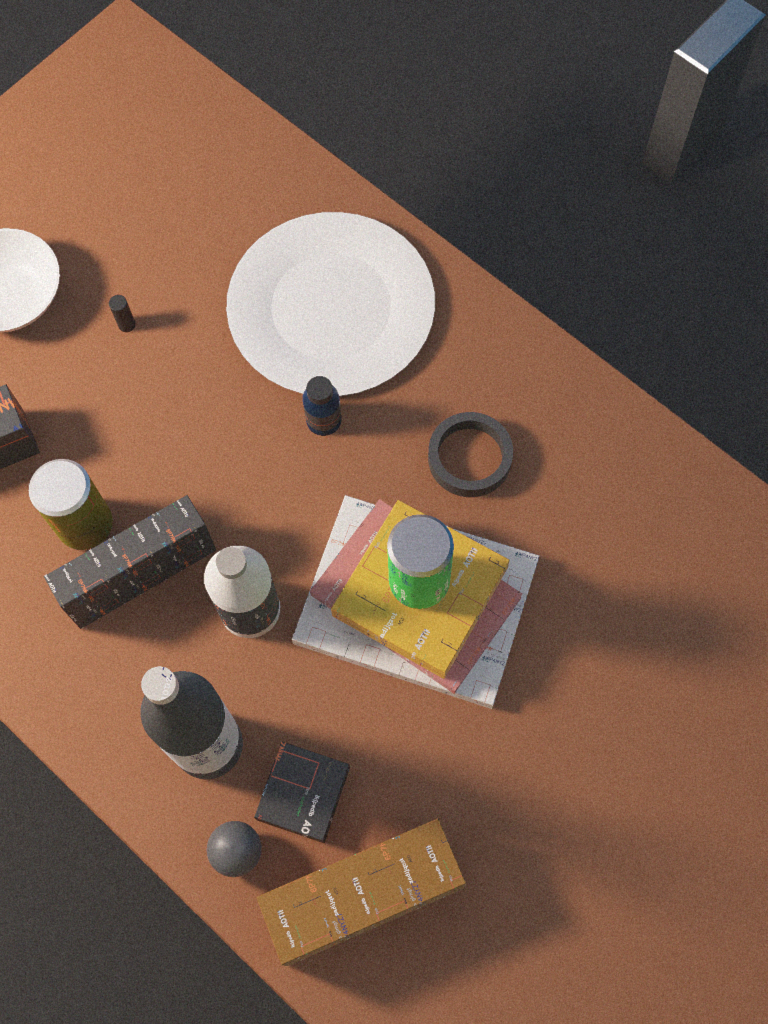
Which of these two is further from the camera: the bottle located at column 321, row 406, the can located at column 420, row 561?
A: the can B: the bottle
B: the bottle
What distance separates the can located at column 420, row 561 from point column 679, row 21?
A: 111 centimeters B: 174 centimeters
B: 174 centimeters
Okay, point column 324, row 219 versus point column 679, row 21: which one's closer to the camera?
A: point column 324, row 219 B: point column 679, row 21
A: point column 324, row 219
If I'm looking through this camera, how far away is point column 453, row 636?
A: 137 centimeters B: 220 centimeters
A: 137 centimeters
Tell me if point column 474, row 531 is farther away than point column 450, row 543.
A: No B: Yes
B: Yes
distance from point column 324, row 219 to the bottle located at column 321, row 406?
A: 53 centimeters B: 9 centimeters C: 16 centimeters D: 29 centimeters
D: 29 centimeters
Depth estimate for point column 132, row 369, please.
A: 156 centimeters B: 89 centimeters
A: 156 centimeters
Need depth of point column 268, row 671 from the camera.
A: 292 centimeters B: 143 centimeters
B: 143 centimeters
